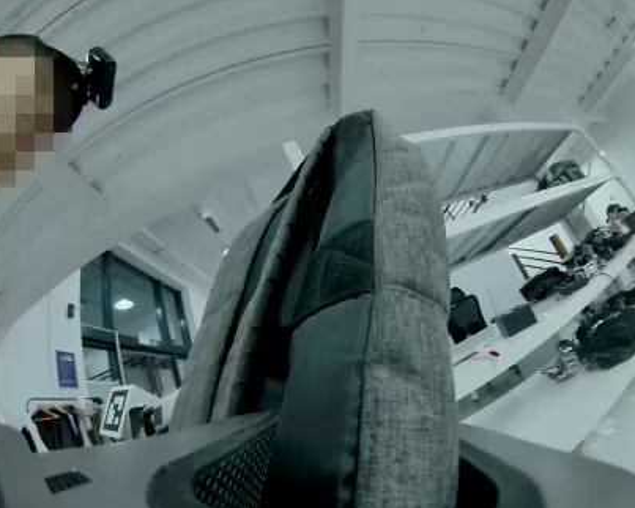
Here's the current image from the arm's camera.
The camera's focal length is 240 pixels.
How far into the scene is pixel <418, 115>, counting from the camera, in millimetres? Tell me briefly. The camera sees pixel <418, 115> at a depth of 1838mm.
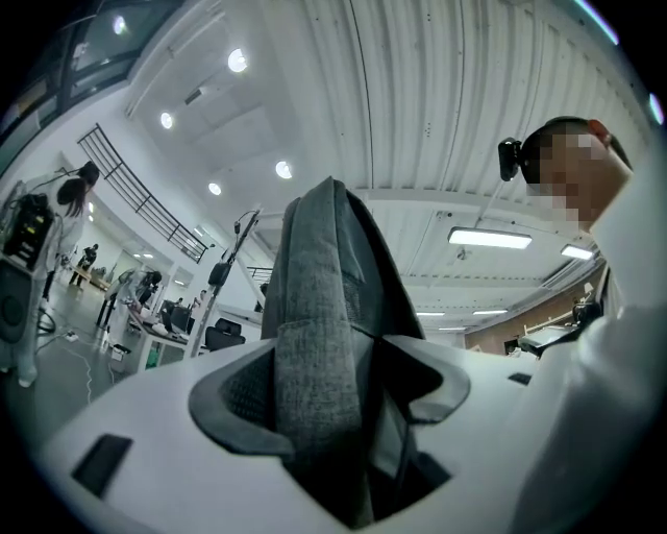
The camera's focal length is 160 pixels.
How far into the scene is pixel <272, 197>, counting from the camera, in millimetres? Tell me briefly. The camera sees pixel <272, 197> at a depth of 1983mm.
